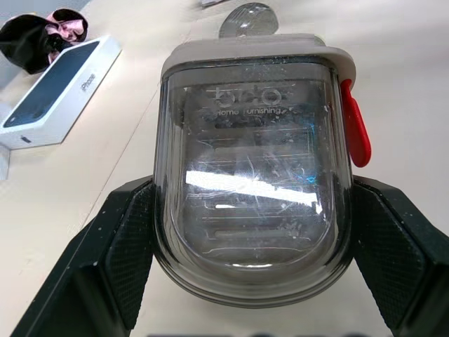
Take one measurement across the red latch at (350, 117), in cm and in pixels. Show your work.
True size ~ 3.0 cm
Endpoints: (341, 86), (365, 165)
Apparent size = sqrt((365 - 341)**2 + (165 - 86)**2) = 83 px
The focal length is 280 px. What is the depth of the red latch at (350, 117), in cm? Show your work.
Depth = focal length * true size / apparent size = 280 * 3.0 / 83 = 10.1 cm
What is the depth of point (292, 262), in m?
0.079
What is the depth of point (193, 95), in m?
0.095
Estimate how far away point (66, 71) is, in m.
0.354
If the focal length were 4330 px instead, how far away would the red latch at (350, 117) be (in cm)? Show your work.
Depth = focal length * true size / apparent size = 4330 * 3.0 / 83 = 156.5 cm
